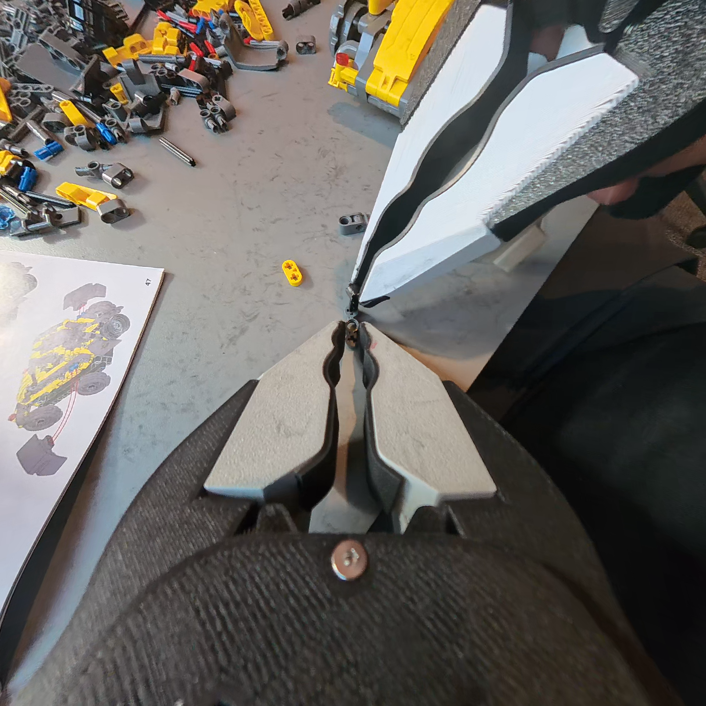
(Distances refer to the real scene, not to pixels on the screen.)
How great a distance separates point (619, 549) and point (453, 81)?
0.19 meters

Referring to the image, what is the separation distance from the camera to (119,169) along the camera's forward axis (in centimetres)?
18.2

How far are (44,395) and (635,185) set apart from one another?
288mm

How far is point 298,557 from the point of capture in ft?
0.16

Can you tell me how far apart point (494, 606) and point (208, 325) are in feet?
0.52

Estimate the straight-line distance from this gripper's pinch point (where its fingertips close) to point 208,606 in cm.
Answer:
12.2

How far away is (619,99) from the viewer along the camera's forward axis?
6.8 centimetres

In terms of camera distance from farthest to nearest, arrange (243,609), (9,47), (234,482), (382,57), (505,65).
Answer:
(9,47), (382,57), (505,65), (234,482), (243,609)

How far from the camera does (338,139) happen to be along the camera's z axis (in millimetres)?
201

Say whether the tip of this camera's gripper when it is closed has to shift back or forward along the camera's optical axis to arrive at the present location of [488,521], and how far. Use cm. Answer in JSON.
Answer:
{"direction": "back", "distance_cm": 9.3}

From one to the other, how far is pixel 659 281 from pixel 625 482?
0.718 feet

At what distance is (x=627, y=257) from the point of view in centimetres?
25.7

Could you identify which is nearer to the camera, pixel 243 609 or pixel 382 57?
pixel 243 609

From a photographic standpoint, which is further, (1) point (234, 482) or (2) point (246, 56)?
(2) point (246, 56)

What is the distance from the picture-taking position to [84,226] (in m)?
0.18

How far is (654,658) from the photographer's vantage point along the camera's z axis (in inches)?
3.85

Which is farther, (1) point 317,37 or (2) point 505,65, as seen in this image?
(1) point 317,37

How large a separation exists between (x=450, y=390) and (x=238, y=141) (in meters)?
0.22

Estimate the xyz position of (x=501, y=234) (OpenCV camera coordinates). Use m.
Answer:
(0.047, -0.037, 0.093)

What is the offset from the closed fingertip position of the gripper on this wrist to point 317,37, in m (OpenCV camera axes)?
(-0.028, -0.237, 0.084)

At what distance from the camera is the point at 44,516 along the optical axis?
0.12 metres

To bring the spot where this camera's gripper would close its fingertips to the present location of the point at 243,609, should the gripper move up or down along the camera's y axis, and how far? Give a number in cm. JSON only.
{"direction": "down", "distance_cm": 5.3}

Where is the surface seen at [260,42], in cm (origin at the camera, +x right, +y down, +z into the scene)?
(-7.1, -23.8, 22.7)

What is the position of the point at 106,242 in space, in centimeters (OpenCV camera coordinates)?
(-14.5, -6.5, 17.4)

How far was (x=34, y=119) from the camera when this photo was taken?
0.663 ft

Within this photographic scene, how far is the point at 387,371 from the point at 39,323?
0.616ft

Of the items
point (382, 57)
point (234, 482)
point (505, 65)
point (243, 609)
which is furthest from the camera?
point (382, 57)
